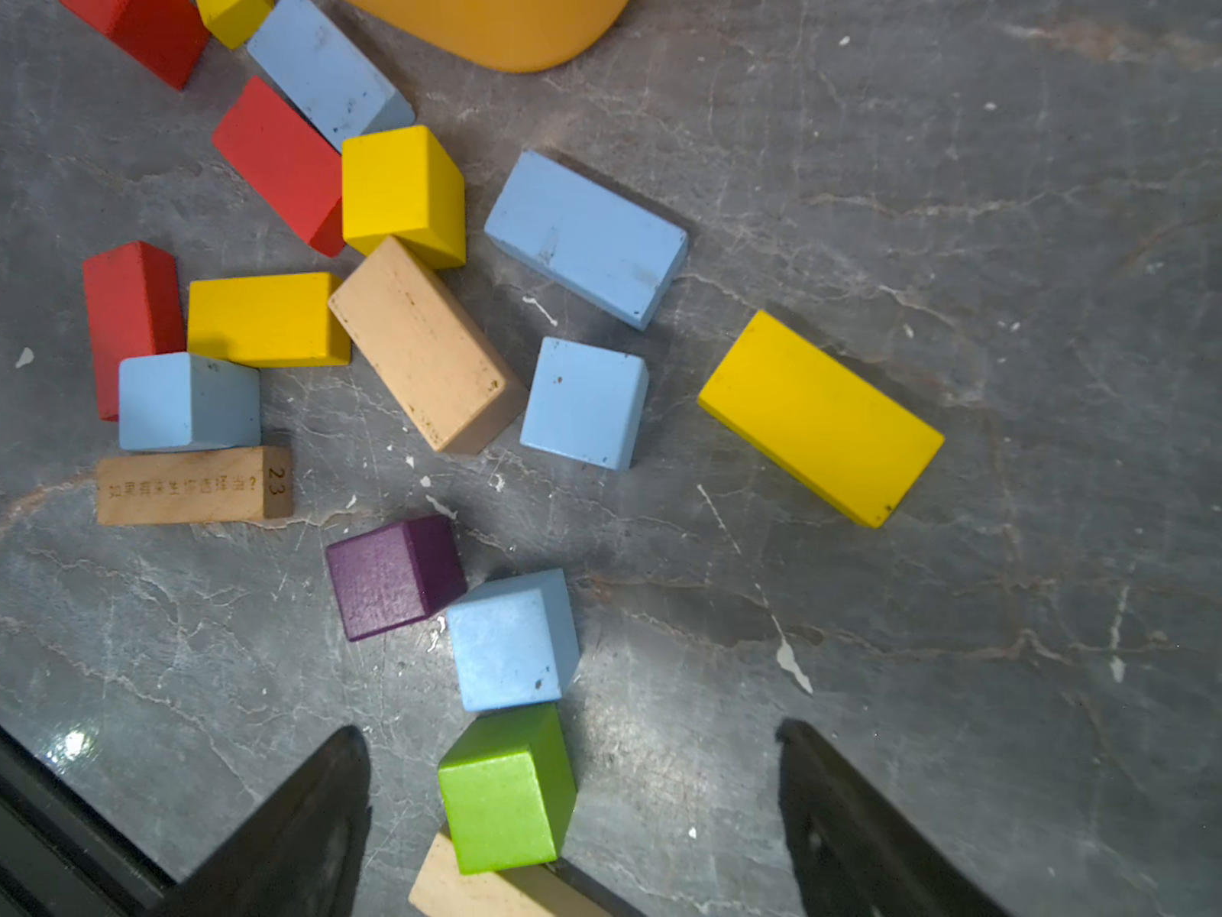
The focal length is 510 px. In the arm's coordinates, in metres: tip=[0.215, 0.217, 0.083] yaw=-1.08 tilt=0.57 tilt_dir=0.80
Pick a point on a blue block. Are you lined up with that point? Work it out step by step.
Blue block: at (513, 635)
Going straight down, the gripper lands at: (618, 637)
Offset right in the image ≈ -0.026 m
Offset up in the image ≈ 0.006 m
Image right, in the arm's axes = (cos(yaw), sin(yaw)) = (cos(-1.08), sin(-1.08)) = (0.471, -0.882)
Image up, in the arm's axes = (-sin(yaw), cos(yaw)) = (0.882, 0.471)
Move = offset right * image right + offset up * image up = -0.026 * (0.471, -0.882) + 0.006 * (0.882, 0.471) = (-0.007, 0.026) m
Goal = tip + move = (0.215, 0.217) + (-0.007, 0.026) = (0.208, 0.243) m
Distance to move = sqrt((-0.007)^2 + 0.026^2) = 0.027 m
Lined up (within 0.02 m)? 0.027 >= 0.02, so no
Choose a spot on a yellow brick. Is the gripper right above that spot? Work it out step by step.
Yellow brick: at (829, 428)
Going straight down, the gripper lands at: (618, 637)
Offset right in the image ≈ 0.061 m
Offset up in the image ≈ 0.061 m
Image right, in the arm's axes = (cos(yaw), sin(yaw)) = (cos(-1.08), sin(-1.08)) = (0.471, -0.882)
Image up, in the arm's axes = (-sin(yaw), cos(yaw)) = (0.882, 0.471)
Move = offset right * image right + offset up * image up = 0.061 * (0.471, -0.882) + 0.061 * (0.882, 0.471) = (0.083, -0.025) m
Goal = tip + move = (0.215, 0.217) + (0.083, -0.025) = (0.298, 0.192) m
Distance to move = sqrt(0.083^2 + (-0.025)^2) = 0.087 m
Lined up (within 0.02 m)? 0.087 >= 0.02, so no
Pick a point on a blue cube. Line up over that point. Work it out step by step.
Blue cube: at (589, 387)
Going straight down, the gripper lands at: (618, 637)
Offset right in the image ≈ -0.005 m
Offset up in the image ≈ 0.072 m
Image right, in the arm's axes = (cos(yaw), sin(yaw)) = (cos(-1.08), sin(-1.08)) = (0.471, -0.882)
Image up, in the arm's axes = (-sin(yaw), cos(yaw)) = (0.882, 0.471)
Move = offset right * image right + offset up * image up = -0.005 * (0.471, -0.882) + 0.072 * (0.882, 0.471) = (0.061, 0.038) m
Goal = tip + move = (0.215, 0.217) + (0.061, 0.038) = (0.276, 0.255) m
Distance to move = sqrt(0.061^2 + 0.038^2) = 0.072 m
Lined up before moving (within 0.02 m)? 0.072 >= 0.02, so no
